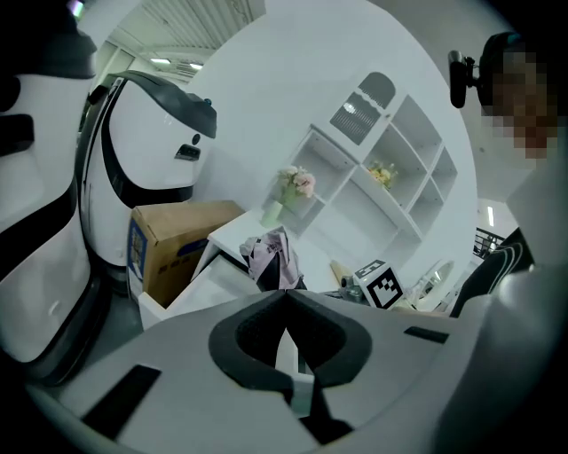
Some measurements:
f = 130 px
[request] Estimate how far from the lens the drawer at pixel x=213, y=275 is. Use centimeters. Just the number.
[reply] 42.7
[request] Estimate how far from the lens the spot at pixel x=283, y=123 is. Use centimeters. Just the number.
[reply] 76.5
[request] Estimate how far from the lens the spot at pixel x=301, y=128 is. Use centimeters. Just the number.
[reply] 76.9
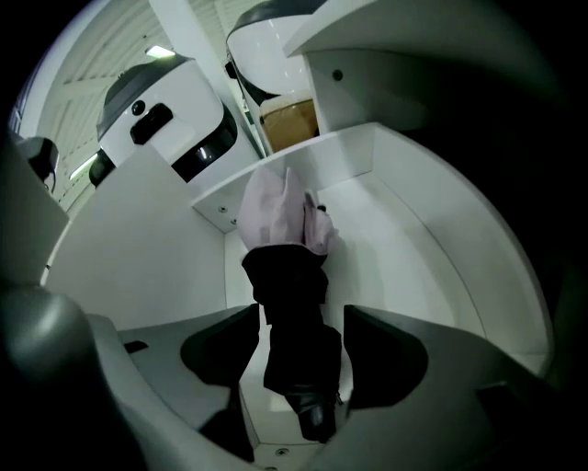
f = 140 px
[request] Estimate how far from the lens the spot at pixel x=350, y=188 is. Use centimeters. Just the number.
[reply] 22.2
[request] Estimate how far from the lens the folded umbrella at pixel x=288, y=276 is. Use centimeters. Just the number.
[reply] 11.8
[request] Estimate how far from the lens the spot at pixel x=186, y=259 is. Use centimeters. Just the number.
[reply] 16.3
